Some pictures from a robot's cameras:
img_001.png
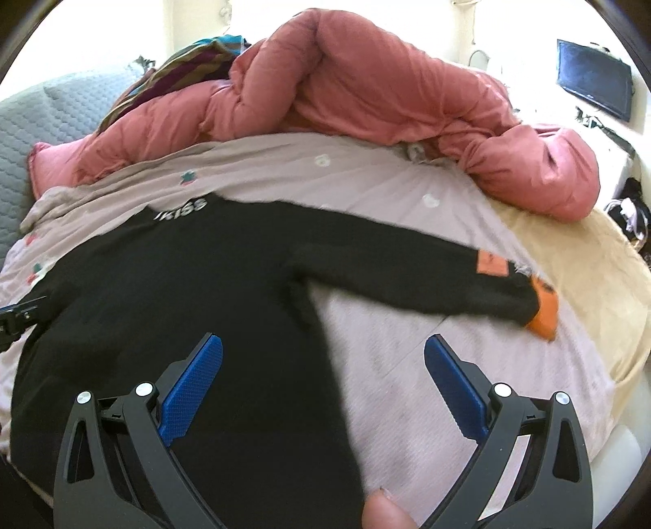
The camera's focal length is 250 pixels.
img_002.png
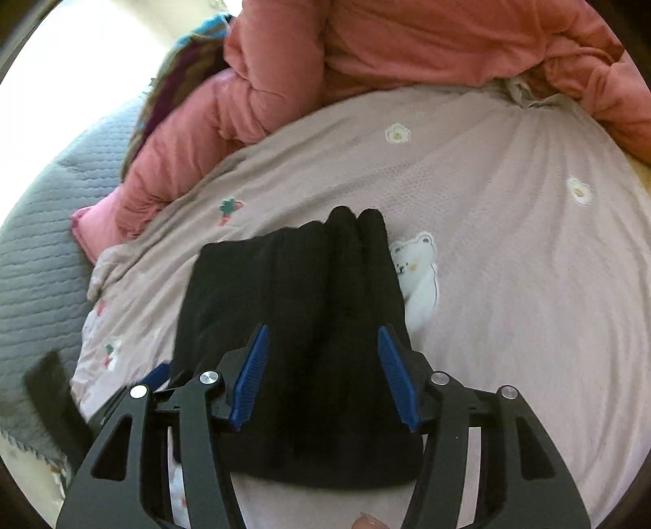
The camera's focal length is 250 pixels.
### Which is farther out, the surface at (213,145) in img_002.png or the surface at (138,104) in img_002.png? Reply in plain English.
Seen from the camera, of the surface at (213,145) in img_002.png and the surface at (138,104) in img_002.png the further one is the surface at (138,104) in img_002.png.

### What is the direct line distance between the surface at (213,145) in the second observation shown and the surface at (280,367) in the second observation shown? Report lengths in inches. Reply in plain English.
The 3D distance between the surface at (213,145) in the second observation shown and the surface at (280,367) in the second observation shown comes to 17.7 in.

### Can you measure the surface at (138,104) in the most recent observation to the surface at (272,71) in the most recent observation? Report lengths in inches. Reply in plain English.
The vector from the surface at (138,104) in the most recent observation to the surface at (272,71) in the most recent observation has a length of 54.9 in.

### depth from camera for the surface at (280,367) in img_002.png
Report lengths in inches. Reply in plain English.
From the look of it, the surface at (280,367) in img_002.png is 5.6 in from the camera.

